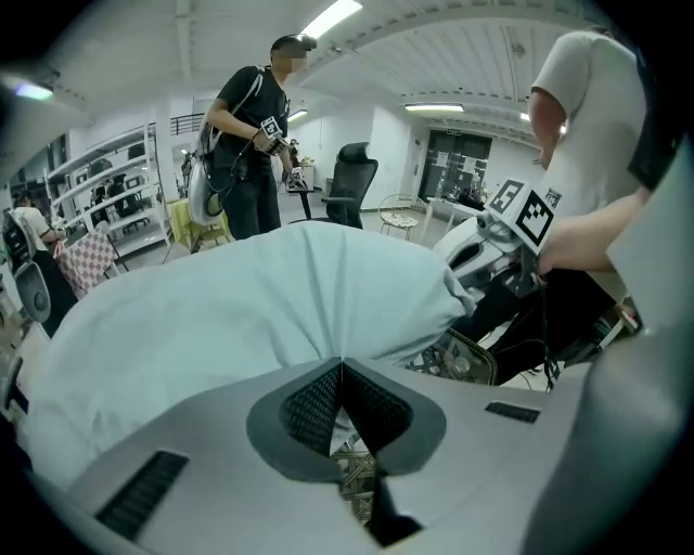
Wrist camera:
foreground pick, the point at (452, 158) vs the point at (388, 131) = The point at (388, 131)
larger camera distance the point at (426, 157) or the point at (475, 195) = The point at (426, 157)
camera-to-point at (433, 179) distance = 13.9ft
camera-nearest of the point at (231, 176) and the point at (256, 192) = The point at (231, 176)
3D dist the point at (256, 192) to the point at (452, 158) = 17.7ft
